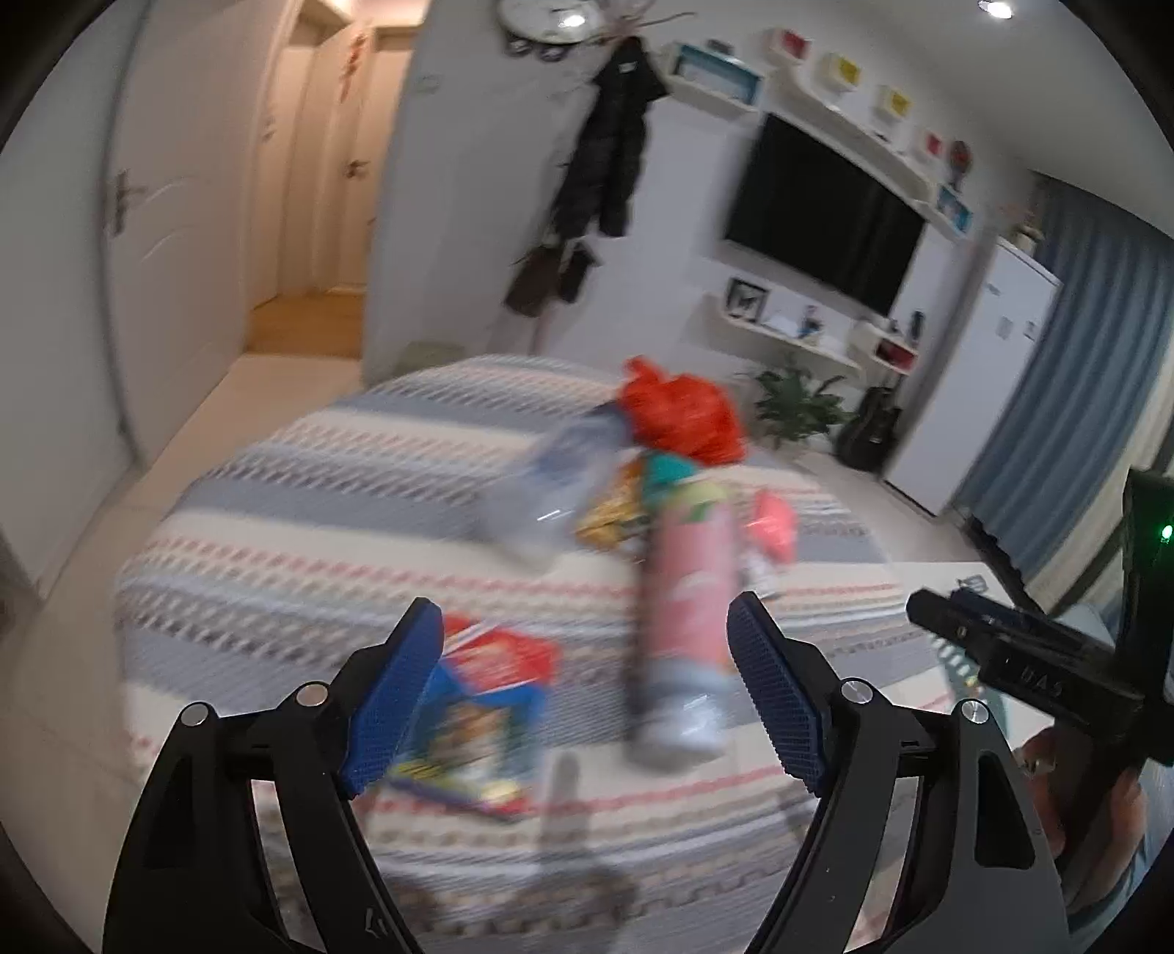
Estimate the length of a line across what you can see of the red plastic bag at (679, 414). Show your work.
Real size ≈ 12.5 cm
Endpoints: (618, 394), (744, 435)
Size in pixels = √((744 − 618)² + (435 − 394)²) = 133 px
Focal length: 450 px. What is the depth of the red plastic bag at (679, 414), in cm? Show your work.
Distance = focal length × real size ÷ size in pixels = 450 × 12.5 ÷ 133 = 42.3 cm
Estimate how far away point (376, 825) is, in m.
0.134
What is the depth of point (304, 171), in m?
1.991
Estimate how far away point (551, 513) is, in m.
0.249
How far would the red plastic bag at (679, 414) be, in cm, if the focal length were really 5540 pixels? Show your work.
Distance = focal length × real size ÷ size in pixels = 5540 × 12.5 ÷ 133 = 520.7 cm
